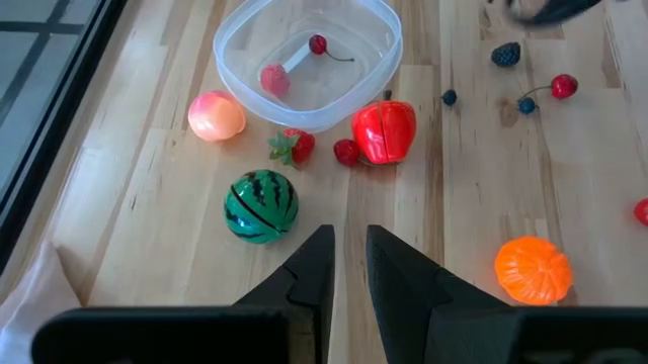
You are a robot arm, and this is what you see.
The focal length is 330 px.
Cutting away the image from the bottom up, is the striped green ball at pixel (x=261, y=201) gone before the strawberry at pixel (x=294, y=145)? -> yes
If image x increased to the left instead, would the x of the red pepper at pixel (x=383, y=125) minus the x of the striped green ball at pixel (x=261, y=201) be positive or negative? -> negative
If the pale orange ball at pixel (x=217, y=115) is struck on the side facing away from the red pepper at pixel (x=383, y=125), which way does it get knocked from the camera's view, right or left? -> right
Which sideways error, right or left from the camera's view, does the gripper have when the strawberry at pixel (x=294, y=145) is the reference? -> right
